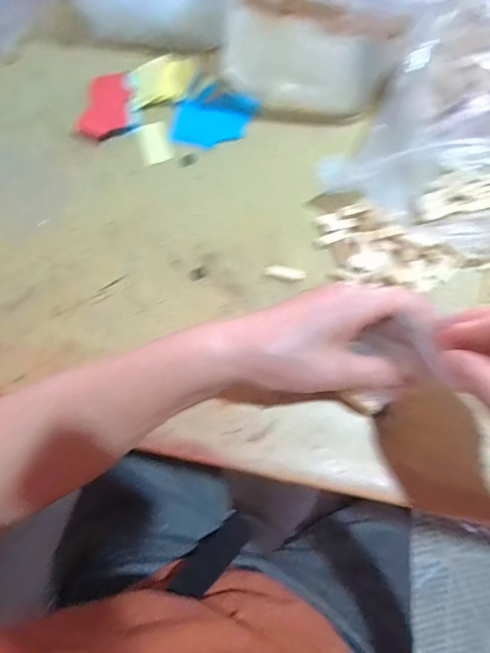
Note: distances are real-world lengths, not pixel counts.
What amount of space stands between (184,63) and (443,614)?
3.679 ft

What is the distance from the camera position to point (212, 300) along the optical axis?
349 millimetres

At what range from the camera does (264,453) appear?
0.313 metres

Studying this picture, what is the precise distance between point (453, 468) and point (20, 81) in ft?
1.718

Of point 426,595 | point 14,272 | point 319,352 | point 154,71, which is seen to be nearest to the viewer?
point 319,352

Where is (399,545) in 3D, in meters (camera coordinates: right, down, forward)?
(0.215, 0.305, 0.585)

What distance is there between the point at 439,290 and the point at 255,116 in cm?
24.3

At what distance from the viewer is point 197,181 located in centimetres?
39.0

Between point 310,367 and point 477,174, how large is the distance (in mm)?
267

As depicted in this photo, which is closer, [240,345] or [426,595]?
[240,345]

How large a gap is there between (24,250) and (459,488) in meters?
0.395

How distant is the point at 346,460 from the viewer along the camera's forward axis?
0.312 meters

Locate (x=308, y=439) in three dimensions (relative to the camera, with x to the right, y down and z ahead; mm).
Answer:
(48, 84, 315)

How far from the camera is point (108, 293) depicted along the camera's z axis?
0.353m

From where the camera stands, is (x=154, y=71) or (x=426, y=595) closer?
(x=154, y=71)

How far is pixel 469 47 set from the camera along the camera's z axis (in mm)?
351

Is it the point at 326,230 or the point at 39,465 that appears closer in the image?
the point at 39,465

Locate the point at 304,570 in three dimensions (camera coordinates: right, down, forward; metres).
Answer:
(0.065, 0.270, 0.465)

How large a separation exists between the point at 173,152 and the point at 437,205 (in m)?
0.245

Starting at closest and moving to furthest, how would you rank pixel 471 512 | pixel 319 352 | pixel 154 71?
pixel 319 352 < pixel 471 512 < pixel 154 71

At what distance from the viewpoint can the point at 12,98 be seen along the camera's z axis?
16.11 inches

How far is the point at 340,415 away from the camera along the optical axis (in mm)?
318

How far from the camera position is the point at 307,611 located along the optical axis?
0.368 m
